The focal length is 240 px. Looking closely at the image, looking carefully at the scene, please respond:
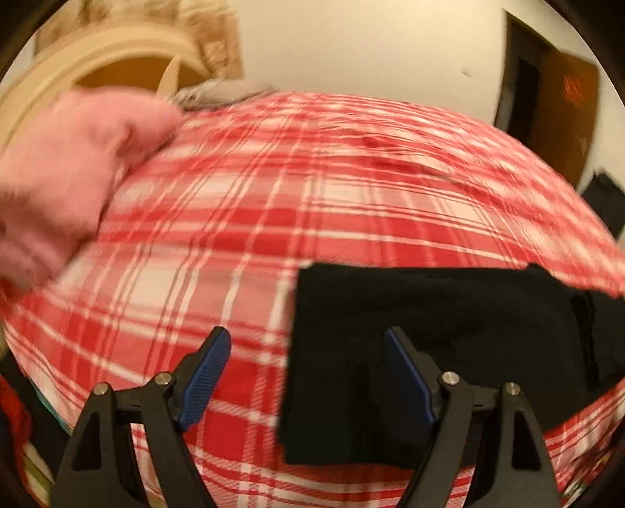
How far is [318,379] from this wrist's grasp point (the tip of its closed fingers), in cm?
3.1

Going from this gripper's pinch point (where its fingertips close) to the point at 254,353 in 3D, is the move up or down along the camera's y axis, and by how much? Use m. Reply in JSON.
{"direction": "down", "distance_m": 0.023}

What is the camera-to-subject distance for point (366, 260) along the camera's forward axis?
0.20m

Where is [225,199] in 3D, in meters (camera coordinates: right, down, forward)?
(-0.095, -0.081, 0.265)

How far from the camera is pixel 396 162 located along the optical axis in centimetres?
34.4

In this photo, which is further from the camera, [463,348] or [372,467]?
[463,348]

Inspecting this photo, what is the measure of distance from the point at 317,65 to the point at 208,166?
196.2 cm

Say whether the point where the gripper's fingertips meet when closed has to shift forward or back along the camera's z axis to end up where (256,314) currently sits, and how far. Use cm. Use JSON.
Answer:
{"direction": "forward", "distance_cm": 3.7}

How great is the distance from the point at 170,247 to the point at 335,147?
31.8 centimetres

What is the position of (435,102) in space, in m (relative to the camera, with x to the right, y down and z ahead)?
(1.227, -1.550, 1.602)

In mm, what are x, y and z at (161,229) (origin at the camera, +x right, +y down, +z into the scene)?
(-162, -41, 231)

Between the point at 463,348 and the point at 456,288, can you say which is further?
the point at 456,288

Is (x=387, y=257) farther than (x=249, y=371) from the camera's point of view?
Yes

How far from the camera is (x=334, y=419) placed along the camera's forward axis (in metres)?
0.11

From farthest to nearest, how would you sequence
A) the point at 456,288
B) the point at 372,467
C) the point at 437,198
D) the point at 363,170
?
the point at 363,170 → the point at 437,198 → the point at 456,288 → the point at 372,467

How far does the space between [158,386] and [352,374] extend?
0.10 metres

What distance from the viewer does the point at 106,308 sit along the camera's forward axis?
169mm

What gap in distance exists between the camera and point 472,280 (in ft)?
0.53

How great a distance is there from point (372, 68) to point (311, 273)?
7.381 ft

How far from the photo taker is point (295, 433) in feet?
0.34

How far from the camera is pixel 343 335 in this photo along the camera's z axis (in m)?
0.14

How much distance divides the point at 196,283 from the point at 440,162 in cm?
44.8

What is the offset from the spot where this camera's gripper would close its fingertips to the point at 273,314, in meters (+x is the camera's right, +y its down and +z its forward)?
(-0.022, -0.001, 0.037)

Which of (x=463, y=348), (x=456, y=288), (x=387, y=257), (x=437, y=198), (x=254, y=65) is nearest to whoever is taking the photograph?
(x=463, y=348)

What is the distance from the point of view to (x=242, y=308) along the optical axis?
0.17 metres

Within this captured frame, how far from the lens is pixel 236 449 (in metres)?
0.11

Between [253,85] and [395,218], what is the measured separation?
1.26 metres
